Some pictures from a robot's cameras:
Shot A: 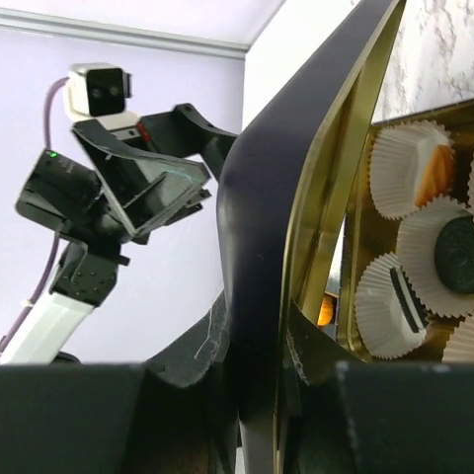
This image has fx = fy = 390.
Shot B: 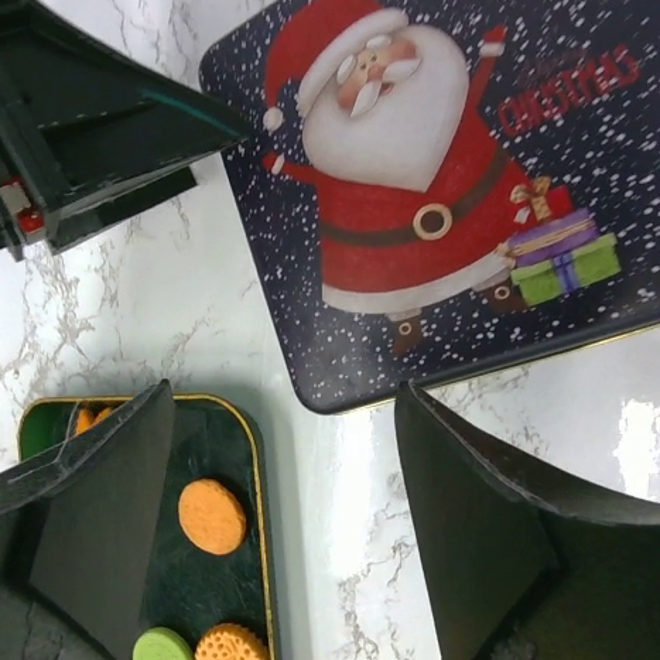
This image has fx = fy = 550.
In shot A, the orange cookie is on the right.
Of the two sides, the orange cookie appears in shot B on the left.
